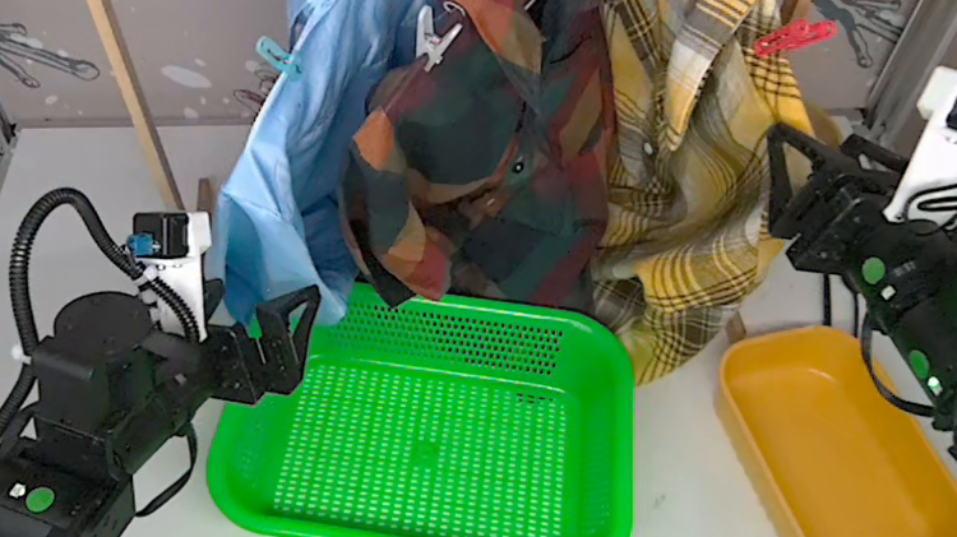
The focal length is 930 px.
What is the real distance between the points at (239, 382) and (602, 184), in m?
0.471
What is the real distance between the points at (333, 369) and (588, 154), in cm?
35.4
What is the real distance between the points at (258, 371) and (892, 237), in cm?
41.7
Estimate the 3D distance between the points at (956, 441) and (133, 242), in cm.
49.1
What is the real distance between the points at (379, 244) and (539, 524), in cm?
34.1
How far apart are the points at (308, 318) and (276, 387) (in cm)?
6.2
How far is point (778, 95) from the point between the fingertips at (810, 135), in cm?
3.8
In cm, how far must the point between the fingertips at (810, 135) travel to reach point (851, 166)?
8.7
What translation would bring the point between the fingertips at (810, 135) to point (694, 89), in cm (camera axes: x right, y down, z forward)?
-5.9, -3.9, 6.4
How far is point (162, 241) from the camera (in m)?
0.630
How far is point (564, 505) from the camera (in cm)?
90.2
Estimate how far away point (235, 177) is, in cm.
66.8
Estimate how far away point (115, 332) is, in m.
0.552
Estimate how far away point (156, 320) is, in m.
0.677
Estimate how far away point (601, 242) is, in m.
0.969
